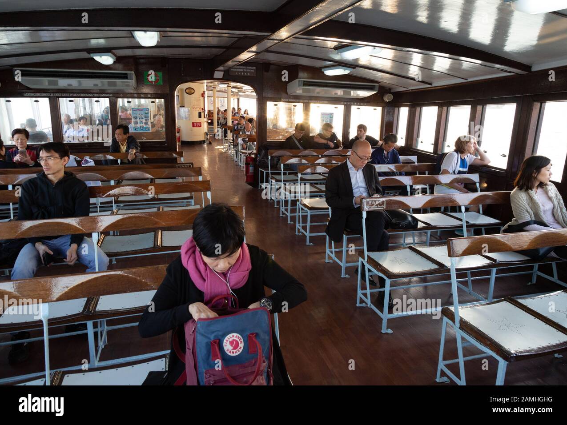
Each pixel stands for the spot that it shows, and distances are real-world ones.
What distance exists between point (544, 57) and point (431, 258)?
10.8 ft

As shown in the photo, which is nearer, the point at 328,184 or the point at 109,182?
the point at 328,184

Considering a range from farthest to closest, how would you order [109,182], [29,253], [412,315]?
[109,182], [412,315], [29,253]

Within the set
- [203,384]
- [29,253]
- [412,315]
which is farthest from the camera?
[412,315]

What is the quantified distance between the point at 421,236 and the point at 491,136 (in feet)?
6.86

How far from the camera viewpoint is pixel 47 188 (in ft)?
10.4

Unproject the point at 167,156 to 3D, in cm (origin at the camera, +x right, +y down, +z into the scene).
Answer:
(-228, -111, 727)

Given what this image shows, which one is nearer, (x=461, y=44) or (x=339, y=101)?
(x=461, y=44)

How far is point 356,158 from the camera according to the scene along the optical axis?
3869 millimetres

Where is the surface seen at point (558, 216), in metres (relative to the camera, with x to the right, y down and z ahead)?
(2.78, 0.04, 3.70)

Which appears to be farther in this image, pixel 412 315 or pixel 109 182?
pixel 109 182

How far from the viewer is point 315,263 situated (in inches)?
176

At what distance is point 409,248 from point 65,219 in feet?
9.47

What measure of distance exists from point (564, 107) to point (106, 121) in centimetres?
836

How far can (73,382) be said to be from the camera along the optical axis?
5.46ft

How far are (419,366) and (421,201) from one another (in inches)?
59.4

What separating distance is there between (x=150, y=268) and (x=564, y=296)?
9.01 feet

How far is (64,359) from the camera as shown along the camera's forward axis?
105 inches

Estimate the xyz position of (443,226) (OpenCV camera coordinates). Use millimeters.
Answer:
(1749, 153, 4010)

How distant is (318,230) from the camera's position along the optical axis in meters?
5.80

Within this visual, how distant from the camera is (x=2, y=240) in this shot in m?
2.93

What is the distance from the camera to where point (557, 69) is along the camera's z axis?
451 centimetres

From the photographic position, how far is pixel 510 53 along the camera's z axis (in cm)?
458
